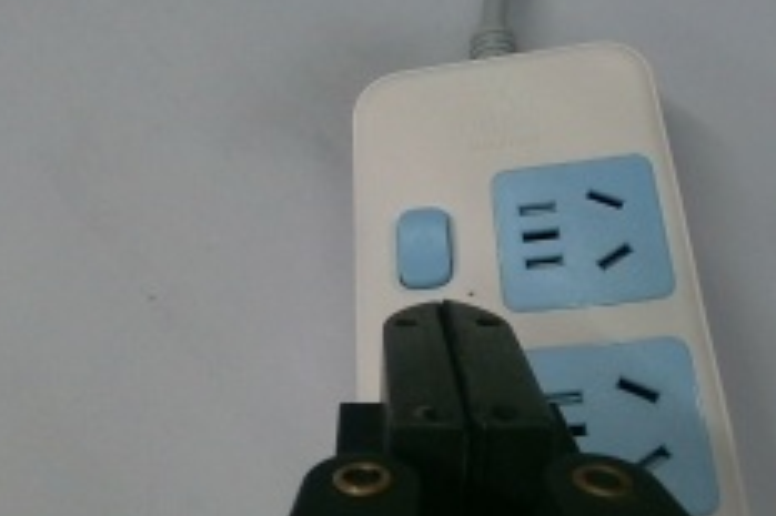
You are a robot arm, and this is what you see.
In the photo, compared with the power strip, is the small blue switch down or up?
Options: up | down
down
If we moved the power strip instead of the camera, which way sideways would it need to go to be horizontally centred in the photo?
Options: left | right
left
